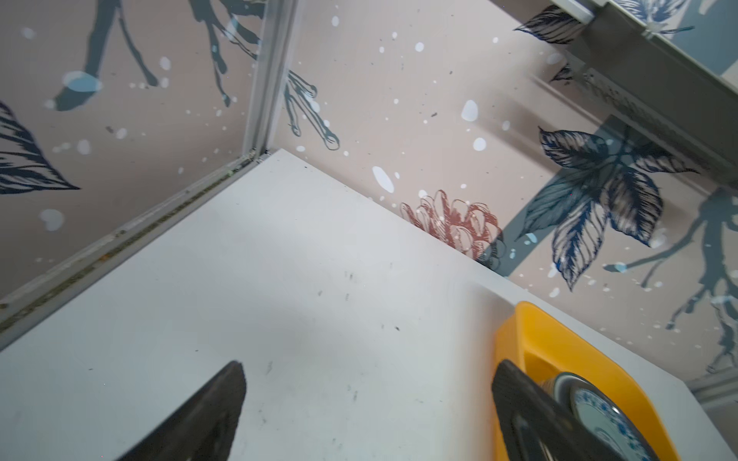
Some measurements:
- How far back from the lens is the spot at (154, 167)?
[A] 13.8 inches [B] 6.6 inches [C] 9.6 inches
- [A] 13.8 inches
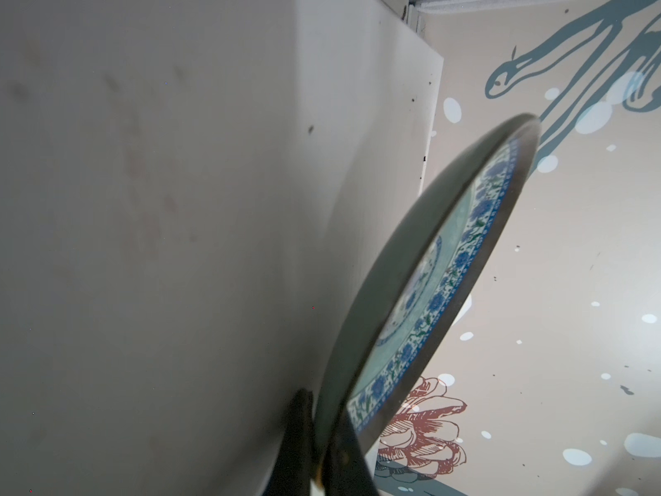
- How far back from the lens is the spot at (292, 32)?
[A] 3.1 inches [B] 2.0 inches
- [B] 2.0 inches
